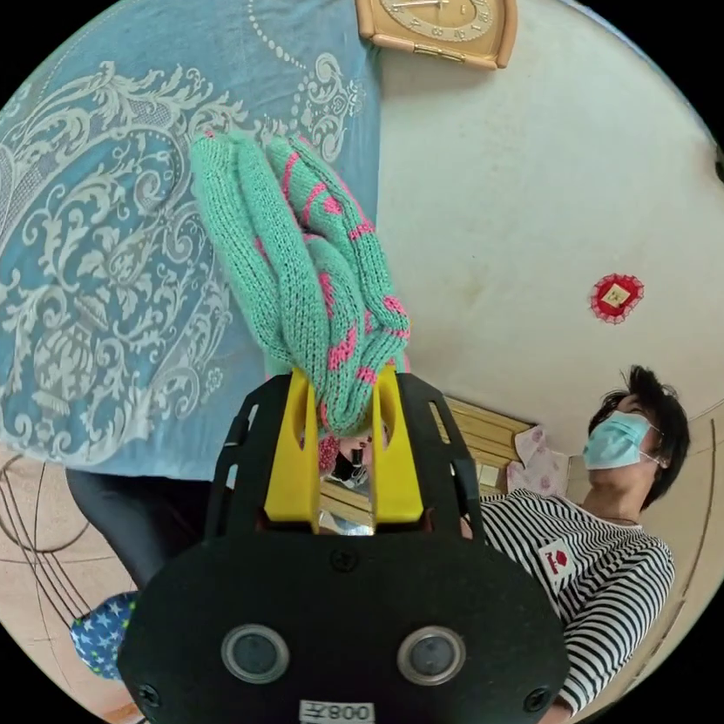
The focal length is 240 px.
Q1. I'd like to know how much farther point (434,285) is than point (375,212) from where the camera is. Use inches. Leave out the unit.
A1. 15.1

Q2. what is distance of point (561,328) to the camera
Use inches. Leave out the unit.
A2. 52.0

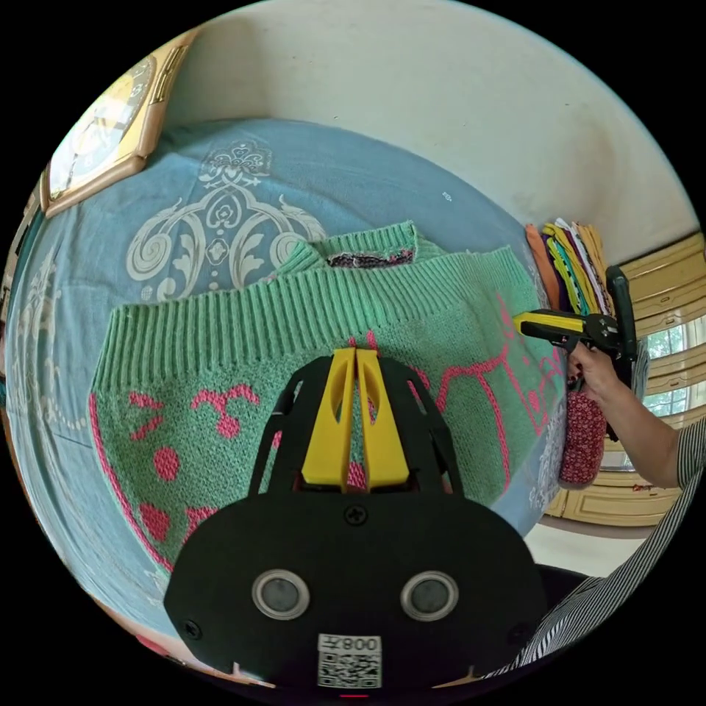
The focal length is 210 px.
Q3. I'd like to know how much farther point (222,298) is than point (199,446) from where the camera is. Use inches. Leave out the unit.
A3. 1.6

Q4. what is distance of point (366,245) to the camera
Use inches. Leave out the unit.
A4. 11.3

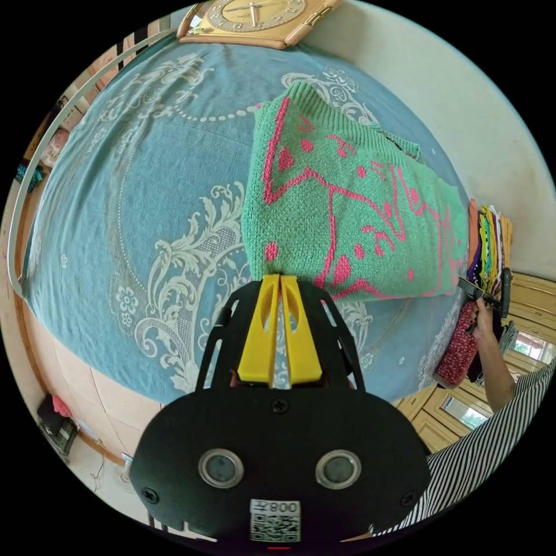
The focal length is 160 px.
Q5. I'd like to know how much farther point (195,278) is than point (272,138) from where the camera is. Use inches. Leave out the unit.
A5. 3.0

Q6. what is distance of point (365,152) to the camera
Use inches. Leave out the unit.
A6. 10.1

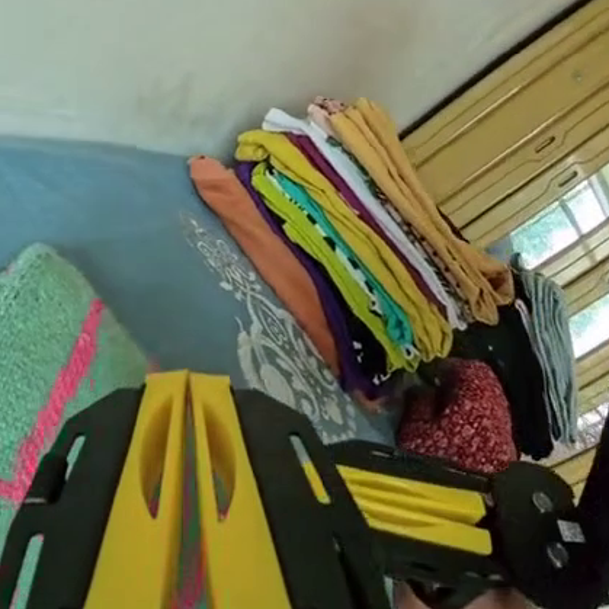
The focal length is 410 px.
Q7. I'd like to know how much farther point (544,364) is than point (153,151) from where the camera is. Use inches. Leave out the unit.
A7. 14.5

Q8. what is distance of point (534,422) to the camera
Use inches. Leave out the unit.
A8. 41.2

